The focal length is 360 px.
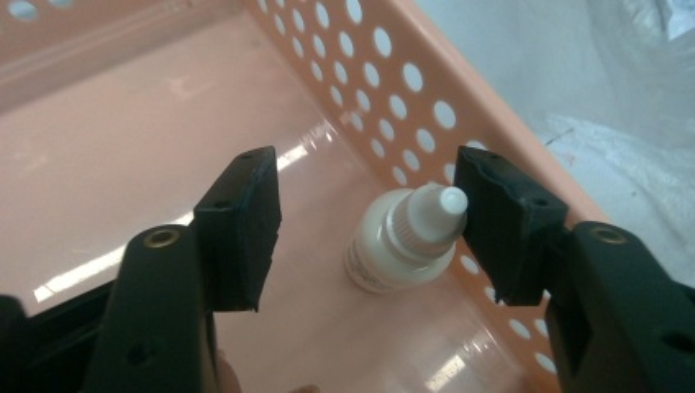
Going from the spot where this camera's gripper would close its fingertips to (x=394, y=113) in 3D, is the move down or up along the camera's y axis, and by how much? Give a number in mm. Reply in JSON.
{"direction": "up", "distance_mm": 24}

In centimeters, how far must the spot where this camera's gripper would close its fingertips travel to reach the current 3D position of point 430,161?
2.9

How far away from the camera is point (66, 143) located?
156mm

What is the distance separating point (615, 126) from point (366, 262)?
171 mm

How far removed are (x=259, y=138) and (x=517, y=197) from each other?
0.127 m

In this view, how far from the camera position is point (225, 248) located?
0.068 metres

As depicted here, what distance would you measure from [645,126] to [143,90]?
26.2 cm

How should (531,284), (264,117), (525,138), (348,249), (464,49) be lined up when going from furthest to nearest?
(464,49), (264,117), (348,249), (525,138), (531,284)

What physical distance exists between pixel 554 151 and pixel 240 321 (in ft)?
0.569

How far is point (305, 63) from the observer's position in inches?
6.35

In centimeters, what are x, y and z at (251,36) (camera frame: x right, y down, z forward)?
(-4.9, -8.2, 18.1)

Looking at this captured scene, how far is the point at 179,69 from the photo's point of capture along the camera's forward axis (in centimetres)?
17.2

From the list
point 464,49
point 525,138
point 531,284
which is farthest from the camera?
point 464,49

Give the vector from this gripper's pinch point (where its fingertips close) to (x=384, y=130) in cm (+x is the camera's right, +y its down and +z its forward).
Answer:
(0.9, -2.1, 2.8)

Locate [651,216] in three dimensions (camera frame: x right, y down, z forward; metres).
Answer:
(0.154, 0.010, 0.179)

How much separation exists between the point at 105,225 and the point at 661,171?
273 millimetres

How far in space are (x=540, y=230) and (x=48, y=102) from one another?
0.202m

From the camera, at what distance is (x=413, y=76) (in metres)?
0.106

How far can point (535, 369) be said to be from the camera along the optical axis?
0.140m

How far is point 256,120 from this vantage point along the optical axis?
16.9 centimetres

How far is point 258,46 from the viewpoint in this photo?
180 mm

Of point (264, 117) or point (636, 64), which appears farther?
point (636, 64)

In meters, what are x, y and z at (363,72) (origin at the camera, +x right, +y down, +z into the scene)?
(0.005, -0.044, 0.127)

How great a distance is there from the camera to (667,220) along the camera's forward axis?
18.0 centimetres

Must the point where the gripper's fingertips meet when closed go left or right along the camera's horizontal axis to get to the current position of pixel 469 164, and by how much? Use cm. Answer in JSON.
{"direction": "right", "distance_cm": 2.5}

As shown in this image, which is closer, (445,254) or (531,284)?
(531,284)

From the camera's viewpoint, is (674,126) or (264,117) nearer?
(264,117)
